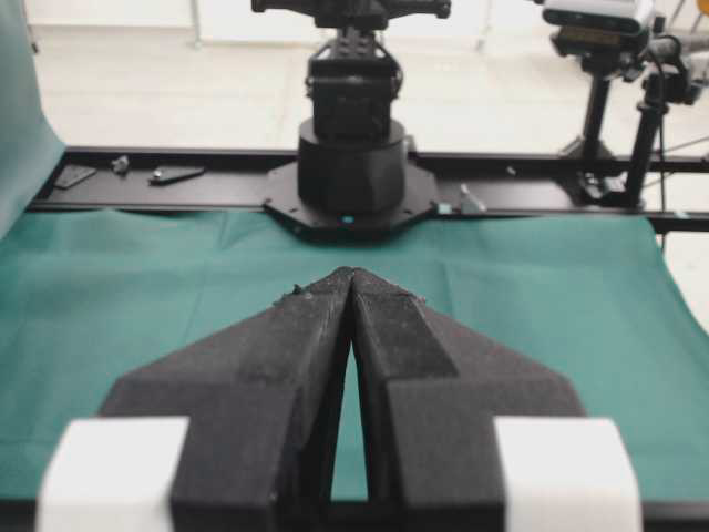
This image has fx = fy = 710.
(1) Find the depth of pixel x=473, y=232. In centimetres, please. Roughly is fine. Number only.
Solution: 67
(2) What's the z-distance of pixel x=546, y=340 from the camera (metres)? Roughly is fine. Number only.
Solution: 0.54
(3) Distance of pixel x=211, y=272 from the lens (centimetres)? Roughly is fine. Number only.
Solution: 60
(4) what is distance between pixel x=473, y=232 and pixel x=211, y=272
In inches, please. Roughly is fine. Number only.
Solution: 10
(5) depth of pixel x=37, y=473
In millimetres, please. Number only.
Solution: 413
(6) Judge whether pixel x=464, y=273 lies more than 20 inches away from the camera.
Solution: yep
